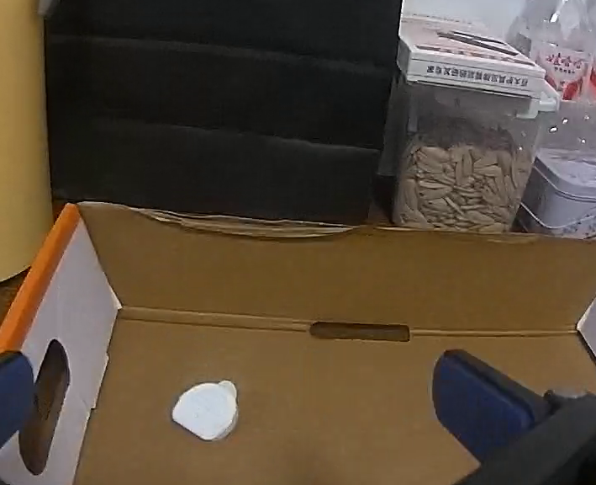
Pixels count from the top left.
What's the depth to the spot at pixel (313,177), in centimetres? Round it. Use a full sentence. Relative to the camera, the spot at pixel (313,177) sits at a depth of 46 centimetres.
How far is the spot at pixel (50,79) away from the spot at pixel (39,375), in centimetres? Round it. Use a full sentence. The vector from the spot at pixel (50,79) to the spot at pixel (39,375) has a length of 27 centimetres.
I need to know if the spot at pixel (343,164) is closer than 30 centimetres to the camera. No.
